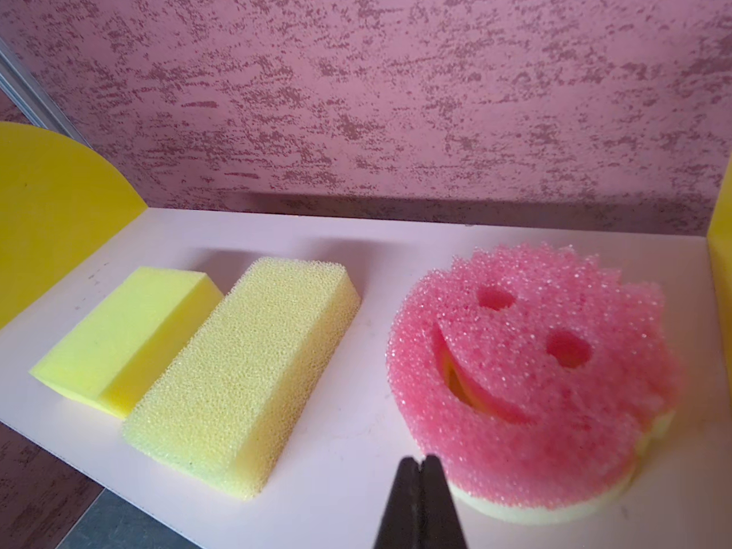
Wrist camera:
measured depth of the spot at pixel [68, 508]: 30.4 in
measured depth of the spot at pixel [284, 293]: 8.9 in
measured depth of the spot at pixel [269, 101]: 15.6 in
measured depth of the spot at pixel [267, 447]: 7.1 in
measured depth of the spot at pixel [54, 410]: 10.5 in
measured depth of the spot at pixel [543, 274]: 6.2 in
